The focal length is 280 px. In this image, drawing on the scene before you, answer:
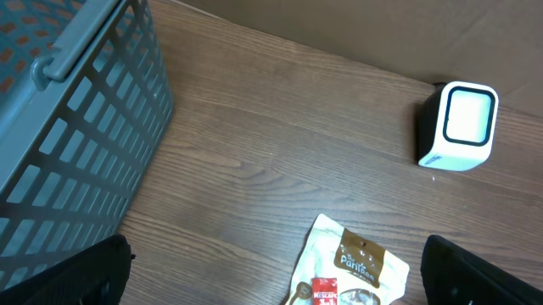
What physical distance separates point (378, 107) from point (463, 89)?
0.126 m

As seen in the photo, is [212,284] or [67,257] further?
[212,284]

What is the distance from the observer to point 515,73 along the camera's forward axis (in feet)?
1.433

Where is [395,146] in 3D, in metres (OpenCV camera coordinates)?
(0.210, -0.012, 0.467)

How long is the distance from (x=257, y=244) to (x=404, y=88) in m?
0.379

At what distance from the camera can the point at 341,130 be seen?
0.468 meters

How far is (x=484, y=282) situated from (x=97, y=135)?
0.278 m

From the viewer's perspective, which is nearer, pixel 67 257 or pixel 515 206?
pixel 67 257

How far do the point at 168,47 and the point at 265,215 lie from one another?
0.342 m

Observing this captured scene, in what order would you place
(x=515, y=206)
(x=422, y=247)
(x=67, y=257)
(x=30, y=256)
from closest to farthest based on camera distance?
(x=30, y=256) → (x=67, y=257) → (x=422, y=247) → (x=515, y=206)

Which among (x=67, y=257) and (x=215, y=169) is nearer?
(x=67, y=257)

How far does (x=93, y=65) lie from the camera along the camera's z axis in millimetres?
218

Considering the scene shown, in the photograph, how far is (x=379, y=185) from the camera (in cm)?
44.3

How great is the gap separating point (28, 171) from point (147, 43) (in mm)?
162

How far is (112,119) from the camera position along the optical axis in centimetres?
25.9

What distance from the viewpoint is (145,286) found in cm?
37.5

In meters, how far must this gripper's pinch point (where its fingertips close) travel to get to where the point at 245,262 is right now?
0.325

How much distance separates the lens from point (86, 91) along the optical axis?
213 mm

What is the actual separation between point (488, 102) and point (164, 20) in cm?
56.0

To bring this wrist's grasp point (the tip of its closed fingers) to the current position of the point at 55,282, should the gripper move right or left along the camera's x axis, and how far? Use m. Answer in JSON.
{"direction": "left", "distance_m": 0.049}

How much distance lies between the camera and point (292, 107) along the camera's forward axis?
474 millimetres

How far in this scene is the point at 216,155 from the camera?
17.23 inches

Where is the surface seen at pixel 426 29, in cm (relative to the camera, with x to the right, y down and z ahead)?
(23.7, -19.1, 41.9)

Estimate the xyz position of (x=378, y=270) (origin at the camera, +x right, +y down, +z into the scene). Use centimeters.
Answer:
(15.0, 16.5, 38.5)

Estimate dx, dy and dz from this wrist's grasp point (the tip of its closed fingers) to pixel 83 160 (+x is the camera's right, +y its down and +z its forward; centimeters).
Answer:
(-16.2, -2.8, 14.1)

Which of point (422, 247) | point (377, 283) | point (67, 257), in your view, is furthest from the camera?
point (422, 247)

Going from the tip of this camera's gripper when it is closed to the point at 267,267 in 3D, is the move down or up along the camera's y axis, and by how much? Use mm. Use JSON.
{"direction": "down", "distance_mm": 130}
